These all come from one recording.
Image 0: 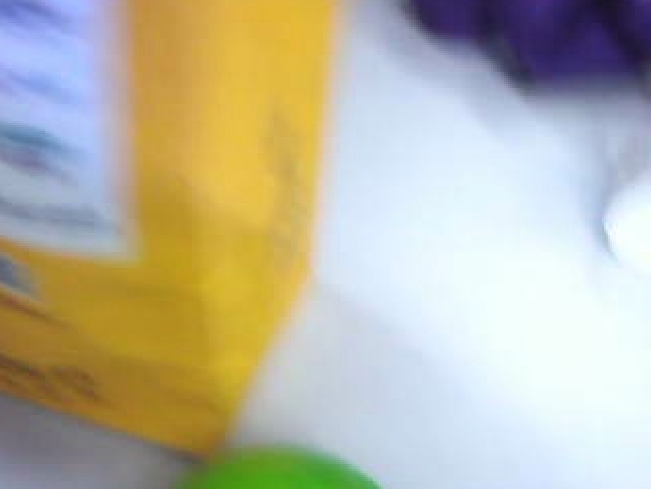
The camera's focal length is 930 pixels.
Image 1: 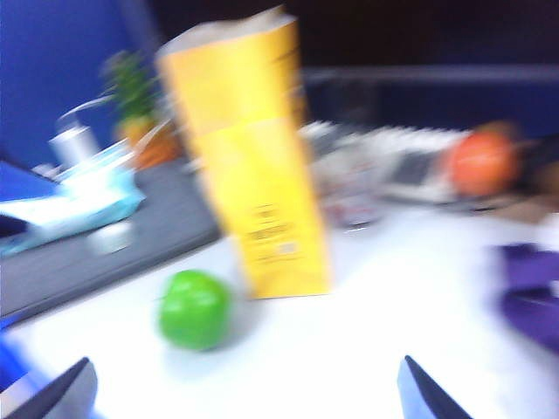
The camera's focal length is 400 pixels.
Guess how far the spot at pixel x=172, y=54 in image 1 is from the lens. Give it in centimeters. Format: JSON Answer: {"result_cm": 31.4}
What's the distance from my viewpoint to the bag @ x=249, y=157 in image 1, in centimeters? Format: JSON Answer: {"result_cm": 35.9}
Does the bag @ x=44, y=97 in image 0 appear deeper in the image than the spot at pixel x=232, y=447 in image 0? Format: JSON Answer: {"result": false}
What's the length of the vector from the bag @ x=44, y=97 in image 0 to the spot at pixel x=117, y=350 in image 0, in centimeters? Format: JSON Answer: {"result_cm": 10.2}
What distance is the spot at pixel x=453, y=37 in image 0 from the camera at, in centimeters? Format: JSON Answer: {"result_cm": 49.4}
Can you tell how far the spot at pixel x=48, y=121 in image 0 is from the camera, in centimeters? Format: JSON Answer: {"result_cm": 20.7}
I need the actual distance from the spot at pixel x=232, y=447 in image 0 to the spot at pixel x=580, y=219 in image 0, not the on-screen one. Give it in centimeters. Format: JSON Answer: {"result_cm": 19.2}
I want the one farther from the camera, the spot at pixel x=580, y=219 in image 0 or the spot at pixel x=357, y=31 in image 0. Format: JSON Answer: {"result": "spot at pixel x=357, y=31 in image 0"}
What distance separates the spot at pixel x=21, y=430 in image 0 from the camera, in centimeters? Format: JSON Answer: {"result_cm": 33.0}
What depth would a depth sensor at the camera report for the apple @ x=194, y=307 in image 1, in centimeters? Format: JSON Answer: {"result_cm": 38.0}
